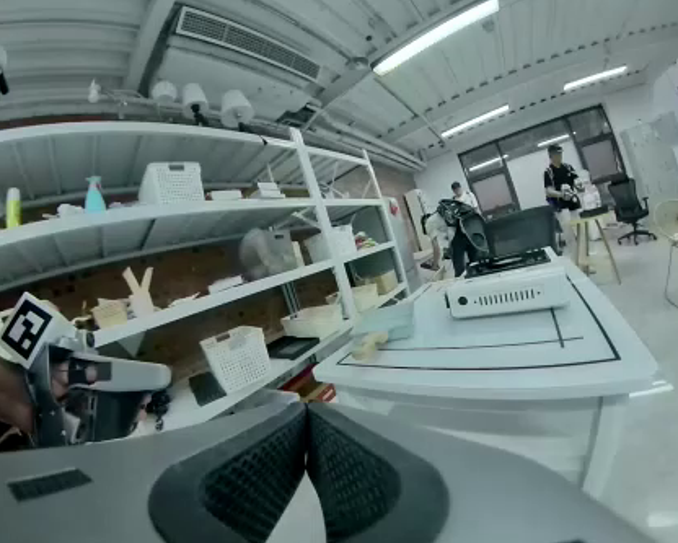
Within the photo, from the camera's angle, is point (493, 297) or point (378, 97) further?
point (378, 97)

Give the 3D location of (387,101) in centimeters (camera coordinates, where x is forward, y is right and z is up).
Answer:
(305.3, 70.3, 233.0)

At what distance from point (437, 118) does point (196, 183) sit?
4009mm

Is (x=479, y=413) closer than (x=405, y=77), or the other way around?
(x=479, y=413)

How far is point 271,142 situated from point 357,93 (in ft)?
6.701

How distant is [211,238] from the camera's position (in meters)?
1.548

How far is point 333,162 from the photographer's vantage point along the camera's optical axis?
207.0 cm

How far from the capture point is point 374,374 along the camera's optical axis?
17.77 inches

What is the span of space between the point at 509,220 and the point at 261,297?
1819mm

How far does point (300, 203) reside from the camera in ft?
4.872

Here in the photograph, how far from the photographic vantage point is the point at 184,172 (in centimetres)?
97.6

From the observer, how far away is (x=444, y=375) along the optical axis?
1.238 feet

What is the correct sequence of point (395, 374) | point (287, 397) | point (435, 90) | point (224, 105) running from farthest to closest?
point (435, 90), point (224, 105), point (287, 397), point (395, 374)

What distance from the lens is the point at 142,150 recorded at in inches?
37.44

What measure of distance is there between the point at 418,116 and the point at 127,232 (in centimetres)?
431.6

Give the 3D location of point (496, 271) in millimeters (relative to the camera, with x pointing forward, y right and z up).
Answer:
(566, 388, 2)

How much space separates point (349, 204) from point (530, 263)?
1.532m

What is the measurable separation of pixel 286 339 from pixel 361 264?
4.823ft

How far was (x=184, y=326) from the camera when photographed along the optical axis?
1.366 m

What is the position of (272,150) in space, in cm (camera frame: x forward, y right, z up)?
(153.5, -42.9, 81.7)

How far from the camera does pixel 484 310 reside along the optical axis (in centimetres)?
50.8

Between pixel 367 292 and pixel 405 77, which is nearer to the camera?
pixel 367 292

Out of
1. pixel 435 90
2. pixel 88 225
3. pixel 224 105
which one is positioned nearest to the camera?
pixel 88 225
